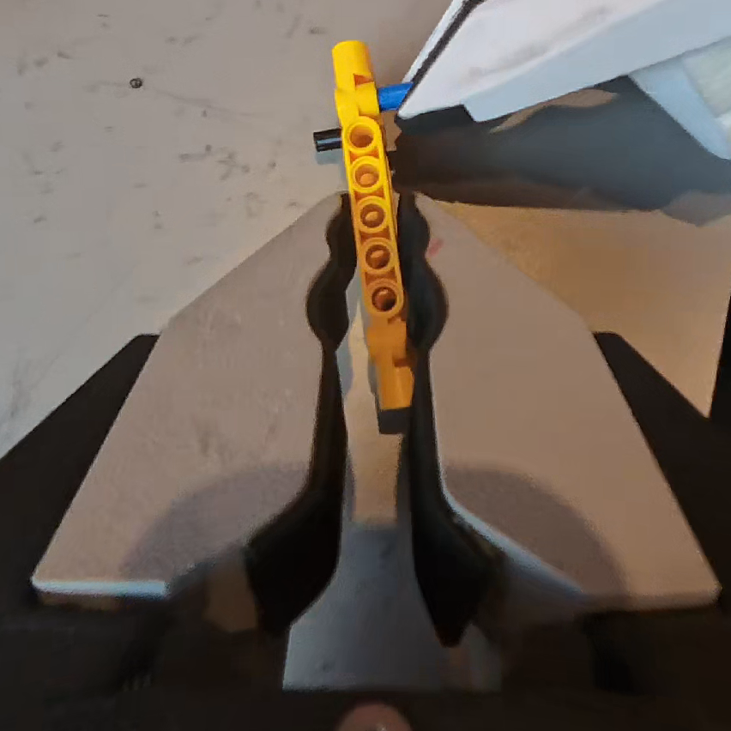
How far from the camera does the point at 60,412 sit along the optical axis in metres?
0.086

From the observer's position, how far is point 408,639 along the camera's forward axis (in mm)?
146

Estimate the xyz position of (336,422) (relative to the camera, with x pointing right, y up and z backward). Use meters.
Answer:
(-0.004, -0.006, -0.090)

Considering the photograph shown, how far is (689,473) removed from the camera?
77mm

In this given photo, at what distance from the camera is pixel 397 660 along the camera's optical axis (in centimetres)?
14.5

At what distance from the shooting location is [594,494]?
7.5cm

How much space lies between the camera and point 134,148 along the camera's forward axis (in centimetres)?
15.7

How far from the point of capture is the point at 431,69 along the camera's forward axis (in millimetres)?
122

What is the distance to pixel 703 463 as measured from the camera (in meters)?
0.078

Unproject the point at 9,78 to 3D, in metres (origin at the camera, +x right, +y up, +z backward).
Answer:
(-0.085, 0.071, -0.159)
